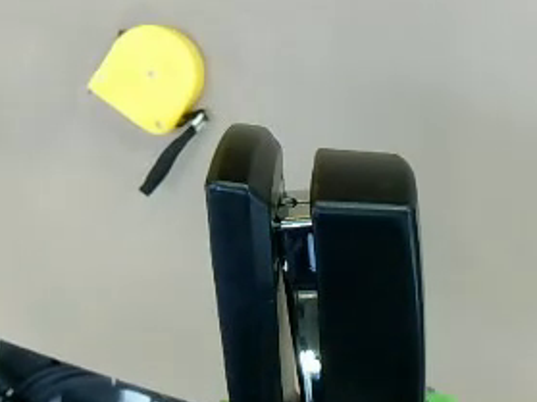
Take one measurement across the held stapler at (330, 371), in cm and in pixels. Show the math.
Real span ~ 3.3 cm
Opposite edges: (228, 379), (424, 365)
Span in pixels = sqrt((424 - 228)**2 + (379 - 365)**2) = 196 px
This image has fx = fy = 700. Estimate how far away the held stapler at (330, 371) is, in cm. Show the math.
Distance from the camera = focal length * real span / span in pixels = 700 * 3.3 / 196 = 11.8 cm
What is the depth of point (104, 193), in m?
0.43
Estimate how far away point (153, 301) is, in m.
0.45
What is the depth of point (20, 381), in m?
0.64
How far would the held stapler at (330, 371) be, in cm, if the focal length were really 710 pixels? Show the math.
Distance from the camera = focal length * real span / span in pixels = 710 * 3.3 / 196 = 12.0 cm
